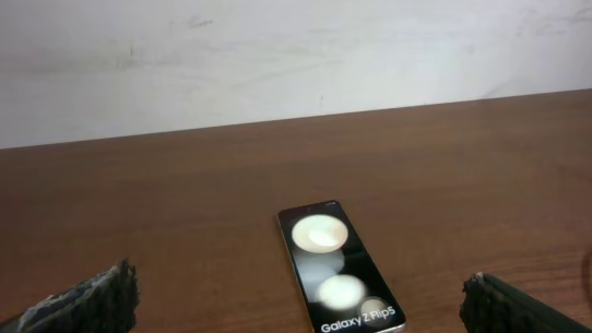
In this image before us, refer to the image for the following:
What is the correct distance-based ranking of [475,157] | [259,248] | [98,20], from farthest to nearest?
[98,20] > [475,157] > [259,248]

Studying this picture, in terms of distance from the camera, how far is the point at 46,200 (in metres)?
0.452

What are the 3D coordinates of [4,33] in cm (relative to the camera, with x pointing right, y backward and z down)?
(-41.2, -51.0, -18.9)

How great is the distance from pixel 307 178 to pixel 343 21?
272 millimetres

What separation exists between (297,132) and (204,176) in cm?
17.3

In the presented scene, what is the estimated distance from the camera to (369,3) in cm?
55.0

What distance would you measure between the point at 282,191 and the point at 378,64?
306 mm

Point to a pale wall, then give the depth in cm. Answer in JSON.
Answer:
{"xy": [286, 33], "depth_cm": 55.7}

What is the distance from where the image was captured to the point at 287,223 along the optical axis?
37.4 centimetres

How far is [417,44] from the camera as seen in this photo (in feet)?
1.937

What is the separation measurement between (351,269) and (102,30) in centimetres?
48.8

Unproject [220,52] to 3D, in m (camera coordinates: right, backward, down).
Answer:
(-0.119, -0.558, -0.178)

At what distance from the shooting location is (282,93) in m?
0.603

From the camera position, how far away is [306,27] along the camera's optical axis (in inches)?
21.89

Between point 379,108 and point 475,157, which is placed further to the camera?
point 379,108

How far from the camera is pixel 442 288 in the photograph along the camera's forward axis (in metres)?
0.296

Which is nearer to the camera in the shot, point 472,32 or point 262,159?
point 262,159

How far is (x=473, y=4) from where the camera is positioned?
0.570 m
